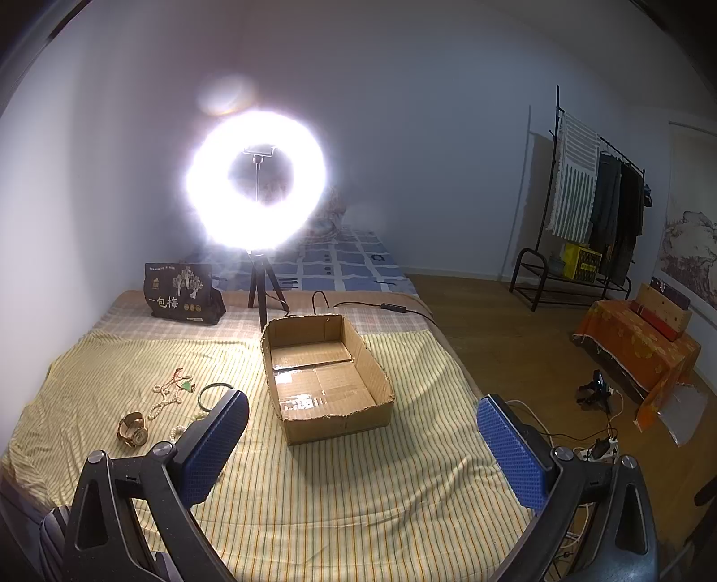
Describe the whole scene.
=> A room is lit by a bright ring light on a tripod, with an open cardboard container and some small accessories on a striped cloth in front of it. A dark bag with white lettering stands to the left, and a rack of hanging clothes and a low table with an orange cover are on the right. Two gripper fingers with blue pads reach in from the bottom of the view.
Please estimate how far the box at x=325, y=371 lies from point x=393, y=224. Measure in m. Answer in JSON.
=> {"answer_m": 1.59}
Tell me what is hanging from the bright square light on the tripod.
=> The light is round, and nothing appears to hang from it.
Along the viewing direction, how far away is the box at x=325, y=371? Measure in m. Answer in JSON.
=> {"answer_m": 0.51}
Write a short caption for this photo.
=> Gripper facing an open carton under a ring light
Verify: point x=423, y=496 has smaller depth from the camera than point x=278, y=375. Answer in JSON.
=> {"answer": true}
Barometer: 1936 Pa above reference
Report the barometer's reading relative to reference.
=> 1936 Pa above reference
